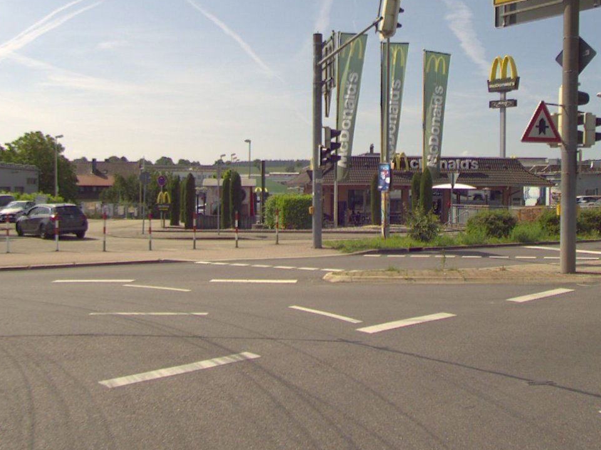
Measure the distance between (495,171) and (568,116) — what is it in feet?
102

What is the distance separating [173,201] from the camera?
37542 millimetres

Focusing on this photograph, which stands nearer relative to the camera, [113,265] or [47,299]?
[47,299]

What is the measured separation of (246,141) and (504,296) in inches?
1940

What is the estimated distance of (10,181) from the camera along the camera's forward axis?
72053 millimetres

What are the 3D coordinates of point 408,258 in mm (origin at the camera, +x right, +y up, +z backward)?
(2691, -794, -15412)

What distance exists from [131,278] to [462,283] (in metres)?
6.32

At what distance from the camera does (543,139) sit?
444 inches

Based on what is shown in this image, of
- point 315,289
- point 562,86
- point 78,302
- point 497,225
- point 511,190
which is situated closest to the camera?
point 78,302

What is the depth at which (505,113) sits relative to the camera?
5632 centimetres

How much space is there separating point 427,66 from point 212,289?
2568 cm

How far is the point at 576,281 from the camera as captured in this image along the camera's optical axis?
10.6m

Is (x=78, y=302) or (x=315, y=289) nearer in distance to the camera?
(x=78, y=302)

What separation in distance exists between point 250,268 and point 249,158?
44150 millimetres

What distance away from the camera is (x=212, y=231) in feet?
99.1

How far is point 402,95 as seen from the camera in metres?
30.4

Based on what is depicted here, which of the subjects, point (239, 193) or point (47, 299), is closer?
point (47, 299)

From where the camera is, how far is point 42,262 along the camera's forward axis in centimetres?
1539

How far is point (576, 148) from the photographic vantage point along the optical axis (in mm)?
11235

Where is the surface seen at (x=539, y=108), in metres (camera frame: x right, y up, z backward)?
(4.37, 2.05, -11.19)

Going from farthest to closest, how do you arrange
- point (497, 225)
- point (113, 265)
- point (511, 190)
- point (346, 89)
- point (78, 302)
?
1. point (511, 190)
2. point (346, 89)
3. point (497, 225)
4. point (113, 265)
5. point (78, 302)

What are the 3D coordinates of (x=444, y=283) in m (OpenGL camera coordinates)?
(2.49, -0.97, -10.75)

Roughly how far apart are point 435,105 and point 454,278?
23.1 m
